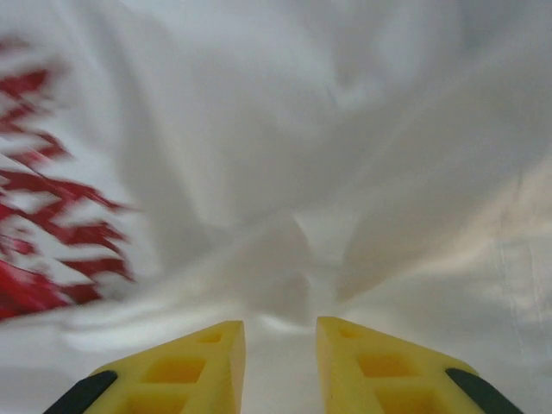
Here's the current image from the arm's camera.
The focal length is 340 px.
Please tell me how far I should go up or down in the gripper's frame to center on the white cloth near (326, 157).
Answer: 1.7 inches up
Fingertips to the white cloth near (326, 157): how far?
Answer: Around 2.1 inches
